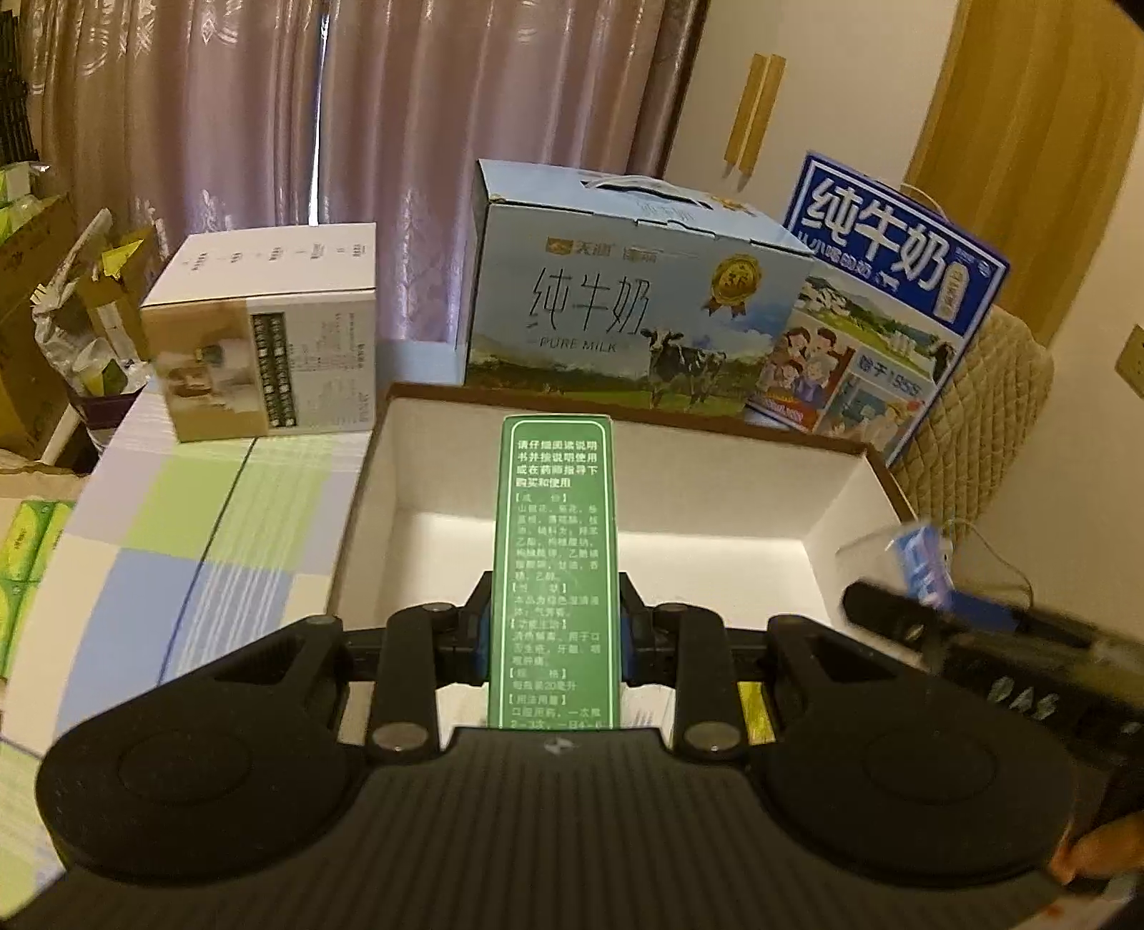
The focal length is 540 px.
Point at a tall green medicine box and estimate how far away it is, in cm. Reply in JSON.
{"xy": [555, 544], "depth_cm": 11.8}
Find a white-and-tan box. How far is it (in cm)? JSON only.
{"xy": [272, 336], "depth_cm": 33.5}
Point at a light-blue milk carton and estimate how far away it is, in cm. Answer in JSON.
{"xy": [628, 314], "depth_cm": 39.9}
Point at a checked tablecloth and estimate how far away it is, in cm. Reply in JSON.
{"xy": [179, 514], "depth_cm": 32.2}
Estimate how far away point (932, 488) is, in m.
0.700
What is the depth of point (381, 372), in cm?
47.7
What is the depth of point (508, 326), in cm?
38.7
